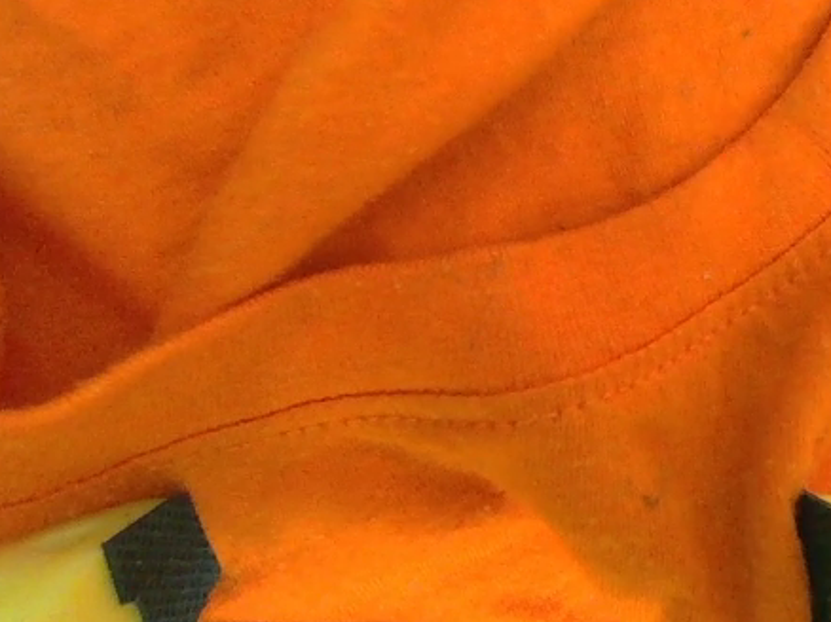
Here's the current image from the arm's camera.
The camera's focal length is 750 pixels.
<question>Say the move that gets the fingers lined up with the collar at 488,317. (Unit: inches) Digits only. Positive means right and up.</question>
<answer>0.0, 0.9</answer>
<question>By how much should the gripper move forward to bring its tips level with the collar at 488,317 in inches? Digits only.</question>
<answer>0.6</answer>
